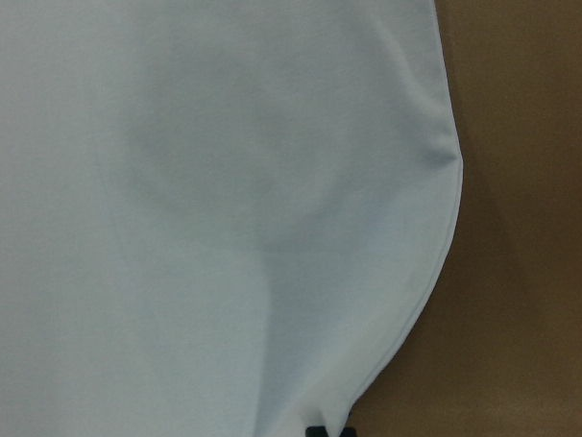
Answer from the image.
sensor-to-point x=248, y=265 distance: 23.8 cm
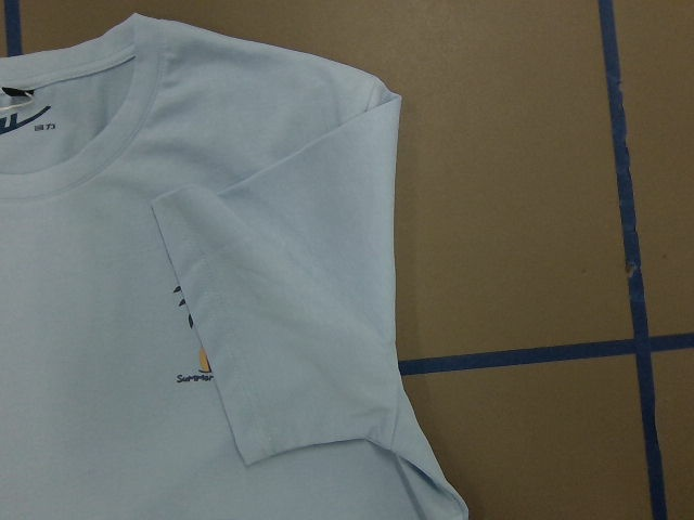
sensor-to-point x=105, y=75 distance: 33.2 cm
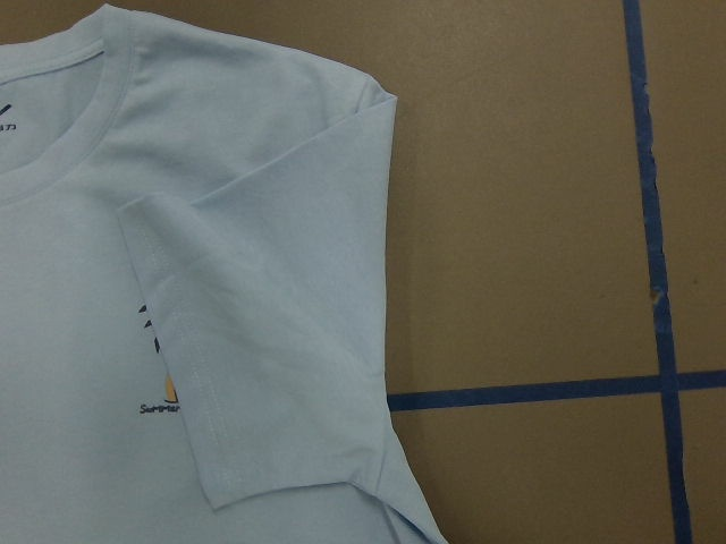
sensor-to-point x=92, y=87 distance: 31.5 cm
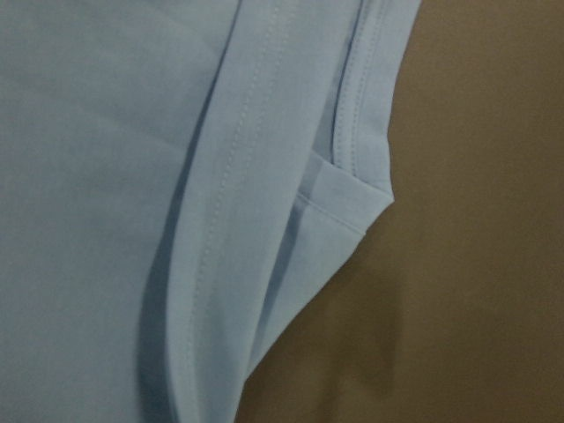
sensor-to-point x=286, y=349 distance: 15.3 cm
